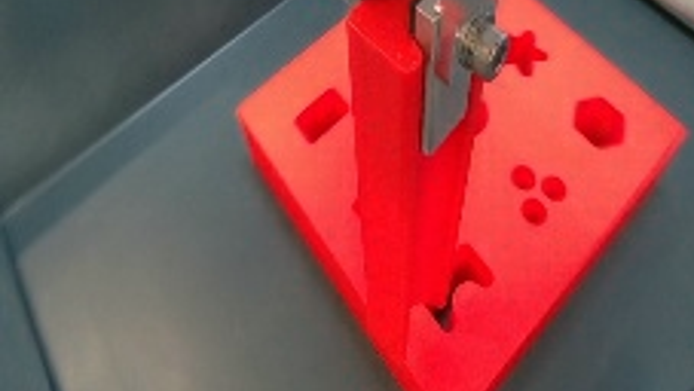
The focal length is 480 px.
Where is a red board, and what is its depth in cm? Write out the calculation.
Location: (567, 145)
Edges: (301, 57), (567, 290)
Apparent size = √((567 - 301)² + (290 - 57)²) = 354 px
Real size ≈ 22.8 cm
Distance = focal length · real size / apparent size = 480 · 22.8 / 354 = 30.9 cm
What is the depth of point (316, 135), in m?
0.366
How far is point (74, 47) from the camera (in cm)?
37.0
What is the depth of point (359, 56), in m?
0.131
